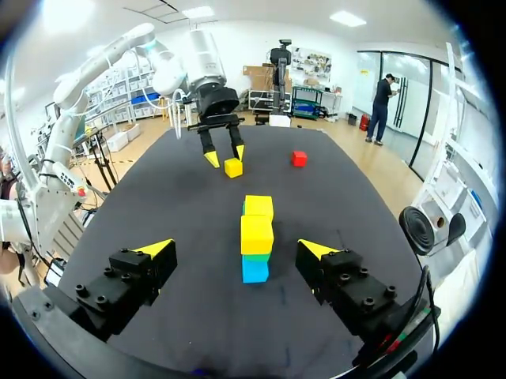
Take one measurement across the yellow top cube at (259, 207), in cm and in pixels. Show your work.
Real size ≈ 3.1 cm
Endpoints: (244, 207), (272, 208)
Apparent size = sqrt((272 - 244)^2 + (208 - 207)^2) = 28 px
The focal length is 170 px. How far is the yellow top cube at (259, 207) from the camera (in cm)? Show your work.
Distance = focal length * real size / apparent size = 170 * 3.1 / 28 = 18.8 cm
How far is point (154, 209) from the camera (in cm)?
28.8
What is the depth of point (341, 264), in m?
0.06
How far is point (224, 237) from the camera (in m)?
0.25
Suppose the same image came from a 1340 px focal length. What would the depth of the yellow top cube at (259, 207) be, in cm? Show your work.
Distance = focal length * real size / apparent size = 1340 * 3.1 / 28 = 148.4 cm
